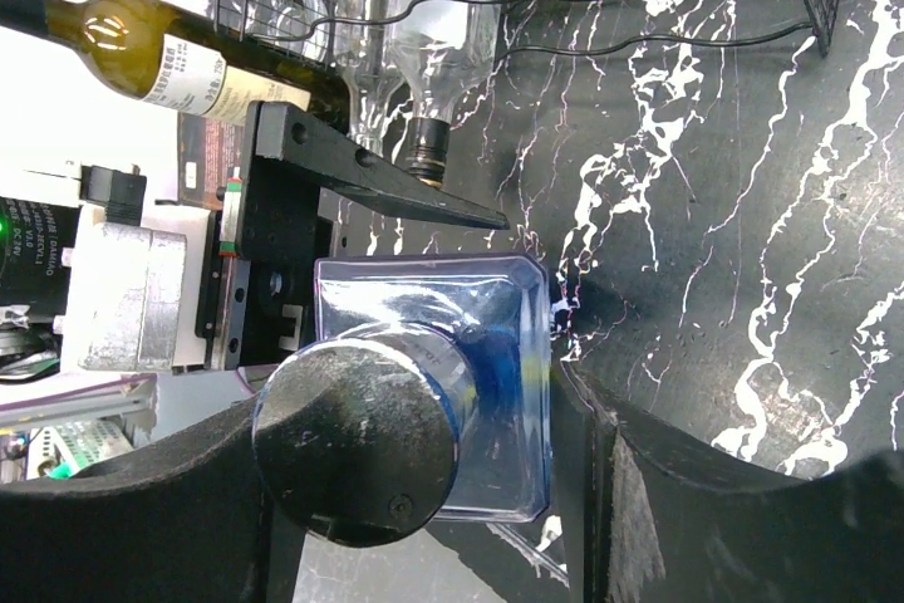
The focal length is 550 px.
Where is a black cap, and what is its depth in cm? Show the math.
Pixel: (354, 440)
Edges: (355, 339), (355, 545)
Size in the image = 545 - 339 = 206 px
True size ≈ 3.4 cm
Distance from the camera = focal length * true size / size in the image = 550 * 3.4 / 206 = 9.1 cm
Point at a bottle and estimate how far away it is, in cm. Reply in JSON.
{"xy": [158, 53], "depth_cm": 38.7}
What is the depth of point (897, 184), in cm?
27.8
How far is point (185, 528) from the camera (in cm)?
7.1
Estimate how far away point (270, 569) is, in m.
0.102
